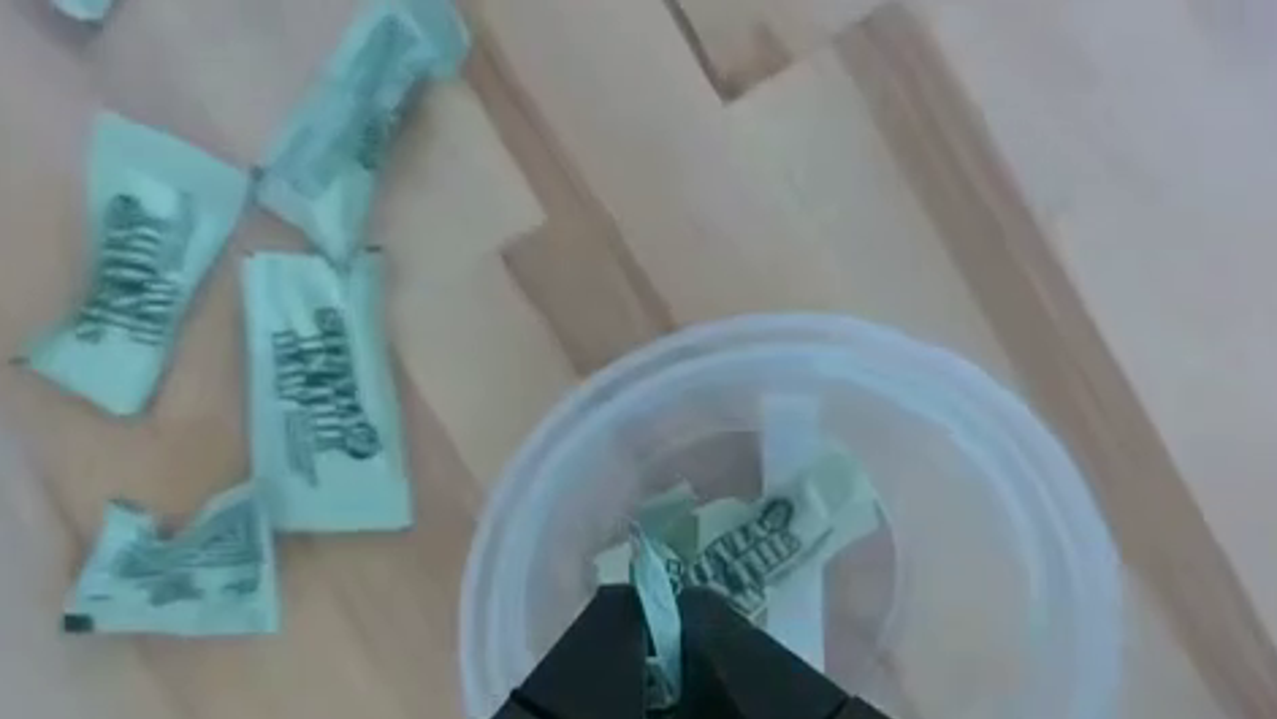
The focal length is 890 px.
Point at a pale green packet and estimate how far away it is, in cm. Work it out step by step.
Location: (166, 193)
Endpoints: (67, 390), (179, 143)
Span in the image = sqrt((179 - 67)^2 + (390 - 143)^2) = 271 px
Actual span ≈ 6.1 cm
Depth = focal length * actual span / span in the image = 890 * 6.1 / 271 = 20.0 cm
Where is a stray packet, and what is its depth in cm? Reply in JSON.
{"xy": [191, 584], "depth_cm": 19.9}
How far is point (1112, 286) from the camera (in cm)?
18.1
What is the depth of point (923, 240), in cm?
18.3
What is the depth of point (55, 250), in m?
0.198
